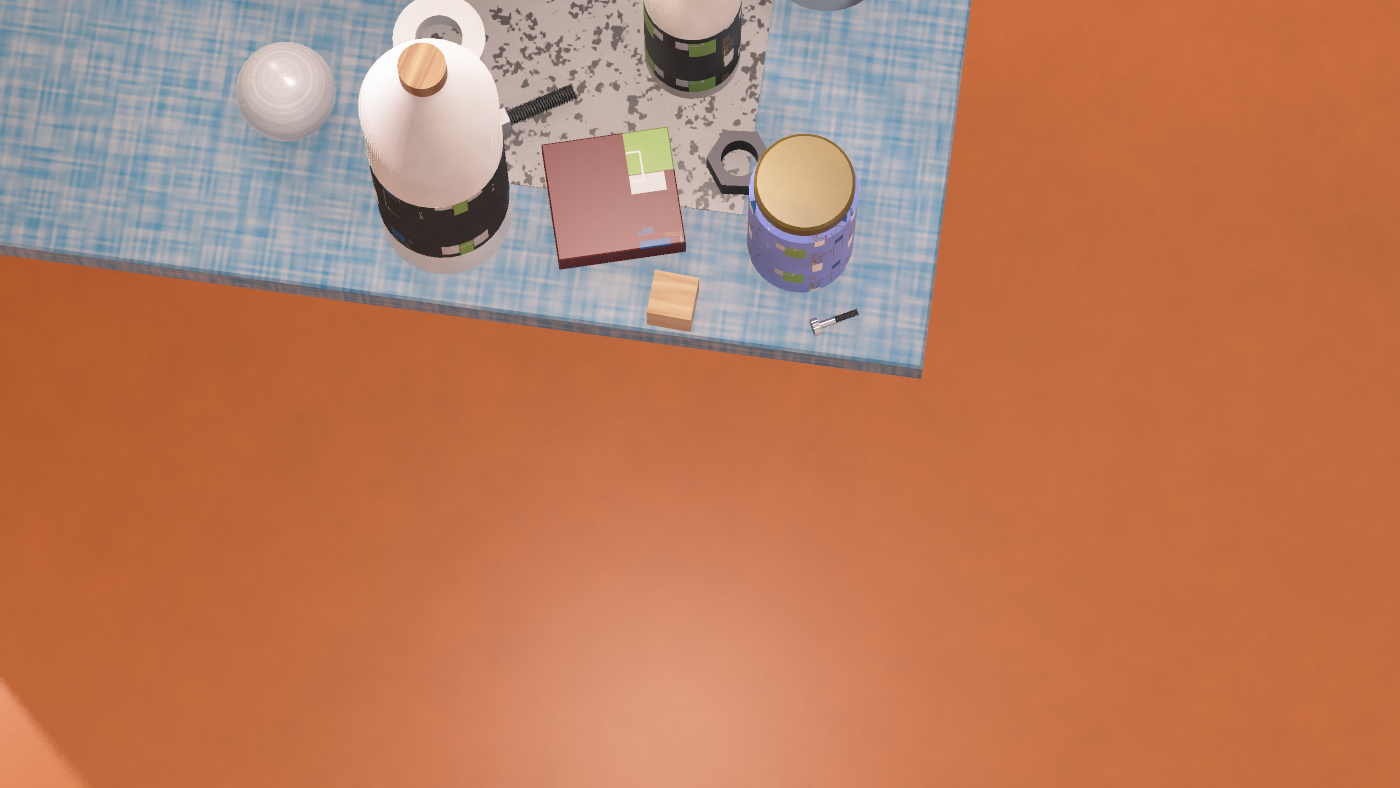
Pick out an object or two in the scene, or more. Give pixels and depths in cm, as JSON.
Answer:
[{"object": "bottle", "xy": [436, 155], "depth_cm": 303.7}, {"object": "block", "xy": [672, 300], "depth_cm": 323.8}]

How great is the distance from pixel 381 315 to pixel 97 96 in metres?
0.919

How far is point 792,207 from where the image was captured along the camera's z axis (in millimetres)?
3136

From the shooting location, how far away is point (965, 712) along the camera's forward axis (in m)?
4.117

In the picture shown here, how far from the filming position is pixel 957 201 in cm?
422.9

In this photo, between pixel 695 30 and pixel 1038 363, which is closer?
pixel 695 30

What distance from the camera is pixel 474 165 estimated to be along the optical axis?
10.068 feet

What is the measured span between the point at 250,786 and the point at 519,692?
0.239 metres

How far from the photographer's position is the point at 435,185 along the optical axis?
10.089 feet

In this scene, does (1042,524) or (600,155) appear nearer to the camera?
(600,155)

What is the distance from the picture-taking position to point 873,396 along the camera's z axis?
13.733ft

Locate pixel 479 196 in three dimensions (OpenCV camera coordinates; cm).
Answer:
(-14.1, -12.7, 313.4)

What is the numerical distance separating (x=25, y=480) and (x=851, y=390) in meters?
0.709

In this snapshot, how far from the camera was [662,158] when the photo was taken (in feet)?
10.724

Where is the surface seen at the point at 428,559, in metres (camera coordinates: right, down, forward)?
(-0.231, 0.141, 4.149)

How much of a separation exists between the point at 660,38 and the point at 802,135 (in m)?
0.126

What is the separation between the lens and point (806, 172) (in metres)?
3.142
